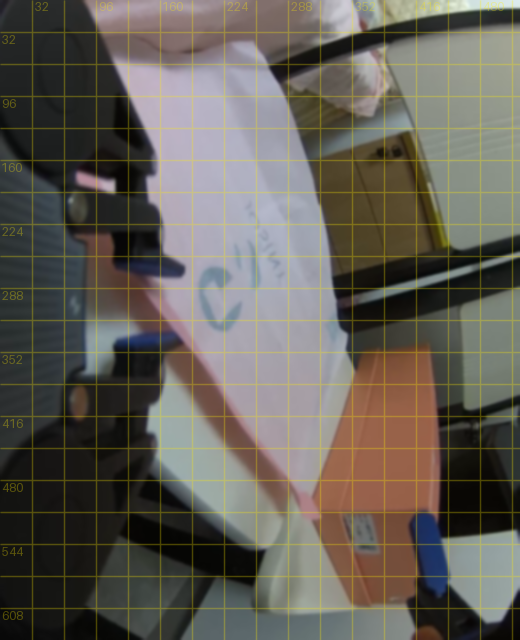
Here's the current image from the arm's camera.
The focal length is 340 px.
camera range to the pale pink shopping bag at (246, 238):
0.281 meters.
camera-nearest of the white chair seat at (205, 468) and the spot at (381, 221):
The white chair seat at (205, 468).
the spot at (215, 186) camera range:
0.253 meters.
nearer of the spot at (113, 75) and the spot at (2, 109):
The spot at (2, 109).
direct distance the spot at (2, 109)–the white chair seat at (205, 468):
0.200 meters.
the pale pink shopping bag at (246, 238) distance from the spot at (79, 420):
0.240 meters.
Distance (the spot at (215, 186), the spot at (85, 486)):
0.243 meters.
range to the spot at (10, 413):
0.041 meters.
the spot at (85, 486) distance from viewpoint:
0.057 meters.
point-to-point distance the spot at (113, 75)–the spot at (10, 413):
0.077 meters.
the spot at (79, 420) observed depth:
0.060 meters.
